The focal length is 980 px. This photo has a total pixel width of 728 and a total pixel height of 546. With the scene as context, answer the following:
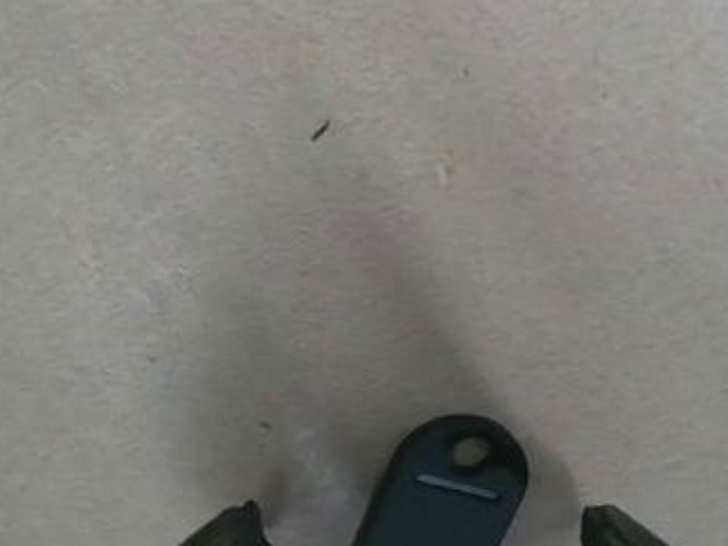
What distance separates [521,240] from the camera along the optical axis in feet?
0.464

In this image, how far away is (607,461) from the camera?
152 mm

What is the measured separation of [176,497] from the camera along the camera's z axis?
0.157 meters

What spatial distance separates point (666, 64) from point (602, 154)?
0.015 meters

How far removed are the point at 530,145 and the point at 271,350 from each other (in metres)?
0.049

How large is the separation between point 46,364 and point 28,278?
1.4 cm

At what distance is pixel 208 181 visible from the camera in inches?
5.54

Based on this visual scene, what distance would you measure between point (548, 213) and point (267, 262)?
0.041m

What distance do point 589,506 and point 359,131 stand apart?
0.070 metres

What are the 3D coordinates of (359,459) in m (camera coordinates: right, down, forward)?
(-0.001, 0.029, 0.153)

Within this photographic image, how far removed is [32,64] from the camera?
0.449 ft

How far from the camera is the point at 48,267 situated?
0.478 ft

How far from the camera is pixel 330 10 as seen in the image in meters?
0.133

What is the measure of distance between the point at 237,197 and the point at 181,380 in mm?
30

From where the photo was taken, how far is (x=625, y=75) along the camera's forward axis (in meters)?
0.133

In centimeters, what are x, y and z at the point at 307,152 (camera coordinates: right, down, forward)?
(-0.8, -1.7, 13.9)

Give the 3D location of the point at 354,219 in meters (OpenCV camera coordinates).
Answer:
(-0.001, -0.007, 0.141)

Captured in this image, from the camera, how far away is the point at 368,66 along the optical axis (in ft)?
0.442
